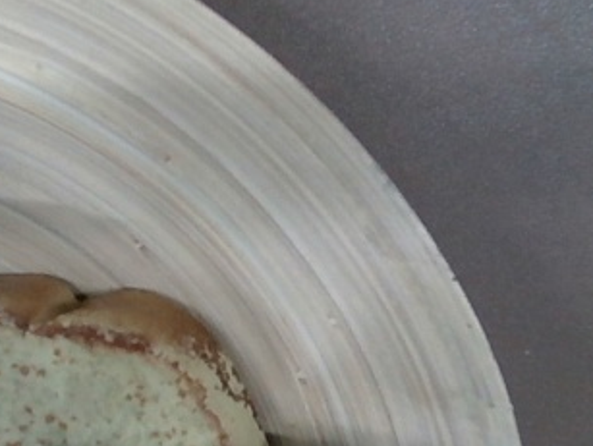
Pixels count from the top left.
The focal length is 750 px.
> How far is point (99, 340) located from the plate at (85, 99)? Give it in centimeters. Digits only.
4.6
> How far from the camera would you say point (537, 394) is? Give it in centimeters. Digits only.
18.7
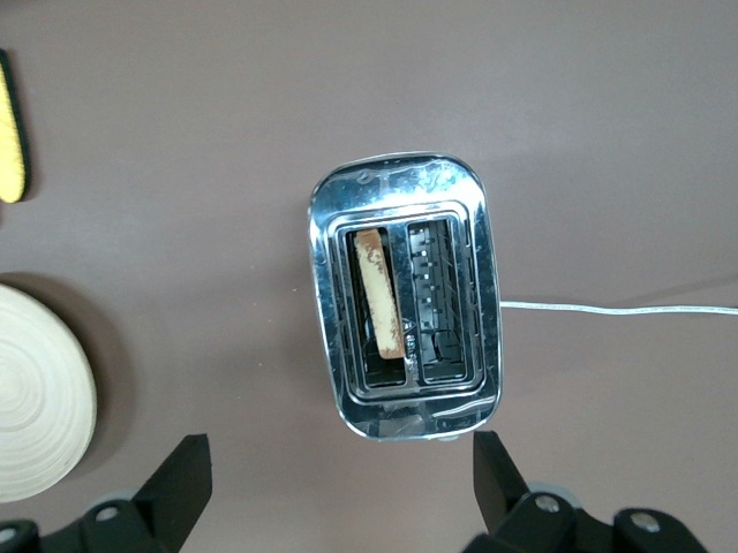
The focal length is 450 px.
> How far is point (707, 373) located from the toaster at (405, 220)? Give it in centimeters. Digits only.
46.3
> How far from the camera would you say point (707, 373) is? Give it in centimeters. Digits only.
55.0
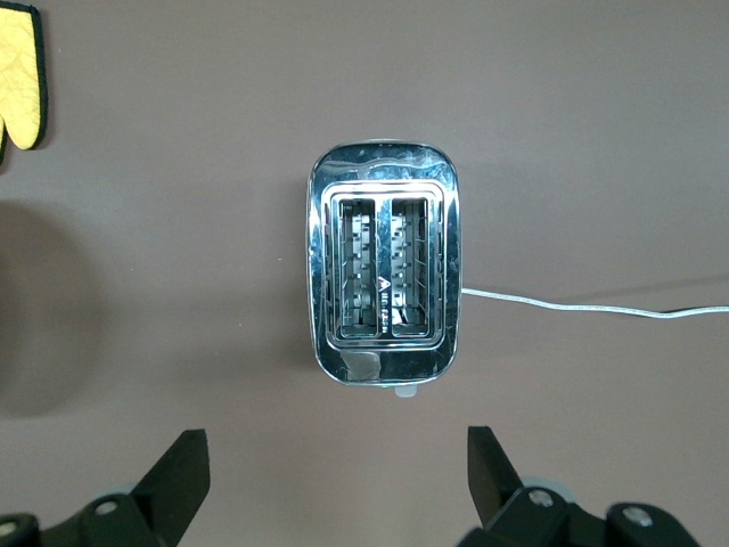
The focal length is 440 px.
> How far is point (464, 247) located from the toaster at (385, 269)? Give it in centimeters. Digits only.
21.2
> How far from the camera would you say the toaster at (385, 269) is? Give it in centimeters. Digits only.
44.1
